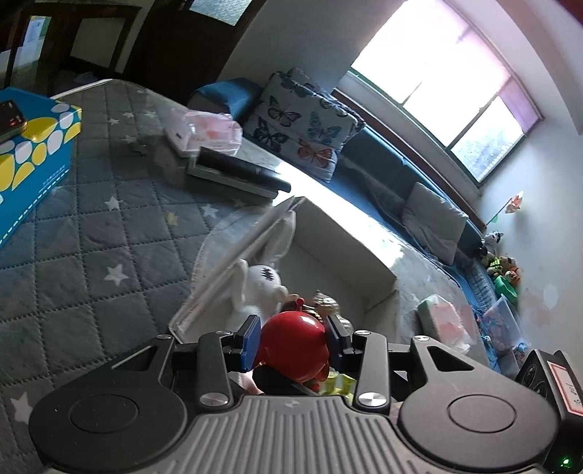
The grey quilted star-pattern cover at column 109, row 233 appears at a camera distance of nine inches.
The tray at column 240, row 171 appears at a camera distance of sixteen inches.
The spot at pixel column 380, row 151 appears at a camera distance of sixty-nine inches.
The white box at column 379, row 284 appears at a camera distance of fifteen inches.
The butterfly cushion at column 302, row 124 appears at a camera distance of fifty-seven inches.
The pink tissue pack at column 211, row 131 appears at a camera distance of fifteen inches.
